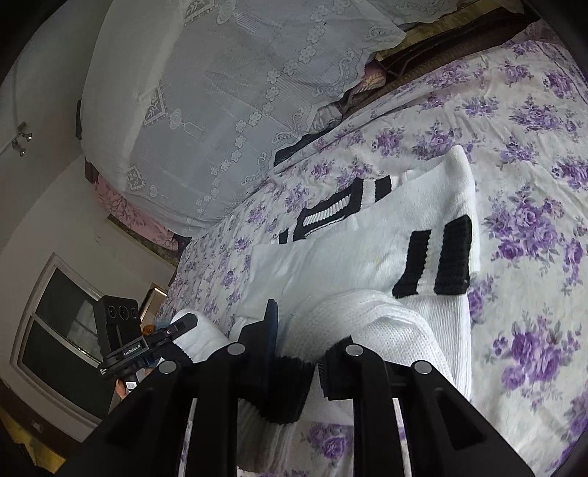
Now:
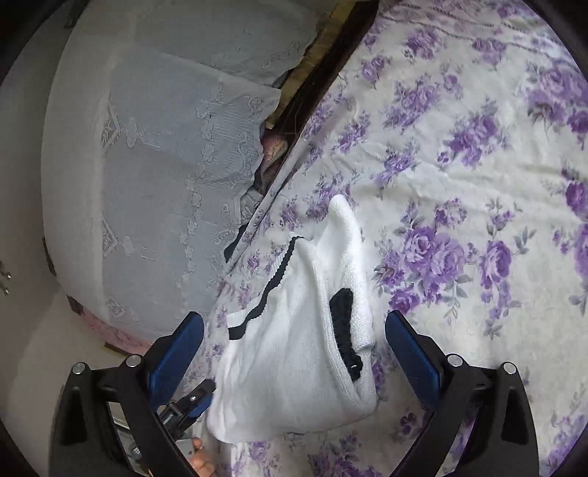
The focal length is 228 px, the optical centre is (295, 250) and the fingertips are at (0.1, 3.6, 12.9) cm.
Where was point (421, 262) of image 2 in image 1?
[527, 228]
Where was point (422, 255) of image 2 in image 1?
[529, 224]
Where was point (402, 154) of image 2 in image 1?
[523, 149]
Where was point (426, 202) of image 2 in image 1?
[539, 191]
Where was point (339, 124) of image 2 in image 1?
[467, 92]
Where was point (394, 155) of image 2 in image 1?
[516, 145]
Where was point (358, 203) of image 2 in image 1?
[475, 161]
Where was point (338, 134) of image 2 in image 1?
[464, 99]
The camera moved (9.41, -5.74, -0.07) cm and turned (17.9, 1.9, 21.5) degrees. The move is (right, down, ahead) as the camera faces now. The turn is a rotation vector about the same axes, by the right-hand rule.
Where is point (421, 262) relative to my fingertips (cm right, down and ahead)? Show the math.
Same point in image 1: (527, 228)
Lens distortion: too large to triangulate
Depth: about 12.3 cm
Right of the camera: about 7.7 cm
Down from the camera: about 0.8 cm
Offset = (right, down, depth) - fingertips = (7.7, 0.8, 12.3) - (0.1, 3.6, 12.9) = (7.6, -2.8, -0.6) cm
If I closed now, would that point be between the fingertips? no
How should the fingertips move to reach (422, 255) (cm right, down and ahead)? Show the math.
Same point in image 1: (529, 224)
Lens distortion: too large to triangulate
Depth: about 12.5 cm
Right of the camera: about 7.9 cm
Down from the camera: about 0.3 cm
Offset = (right, down, depth) - fingertips = (7.9, 0.3, 12.5) - (0.1, 3.6, 12.9) = (7.8, -3.3, -0.4) cm
If I closed now, would that point be between the fingertips? no
